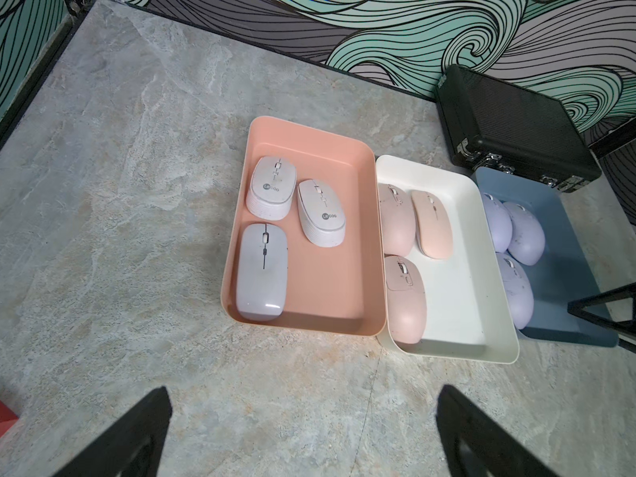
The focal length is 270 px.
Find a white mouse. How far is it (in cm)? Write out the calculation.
Position in the image: (261, 275)
Opposite edges: (259, 321), (264, 224)
Size in the image = √((264 - 259)² + (321 - 224)²) = 97 px
Physical size ≈ 10.7 cm
Distance = focal length × physical size / size in the image = 270 × 10.7 / 97 = 29.8 cm
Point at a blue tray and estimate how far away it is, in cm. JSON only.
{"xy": [560, 277], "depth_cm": 44.5}
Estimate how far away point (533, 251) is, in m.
0.416
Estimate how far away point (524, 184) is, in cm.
48.2
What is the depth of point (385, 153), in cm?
45.7
